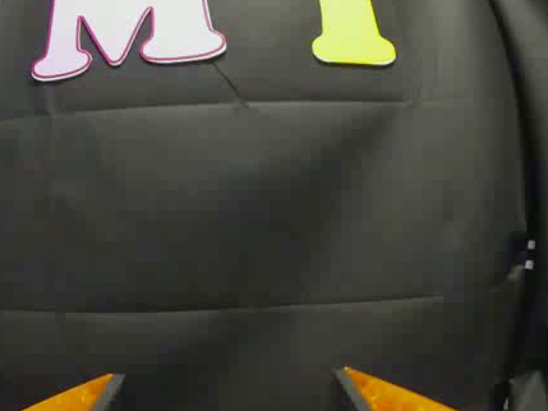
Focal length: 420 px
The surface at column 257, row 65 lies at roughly 0.694 metres from the camera.
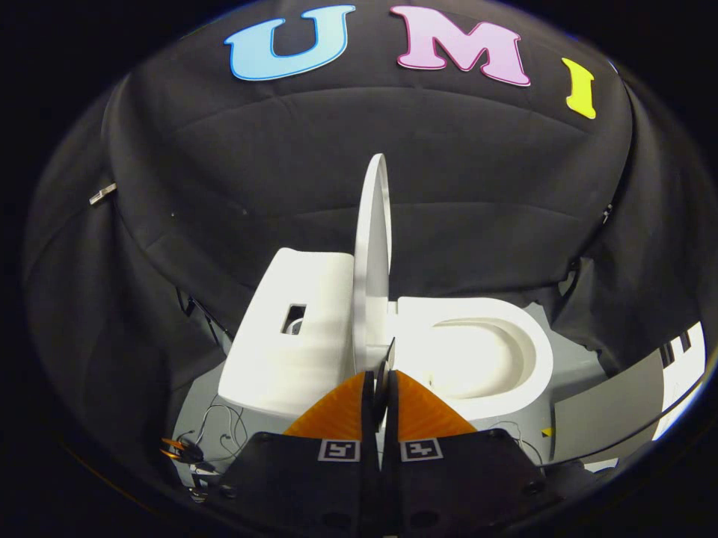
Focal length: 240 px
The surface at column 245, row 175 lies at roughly 0.557 metres from the camera.
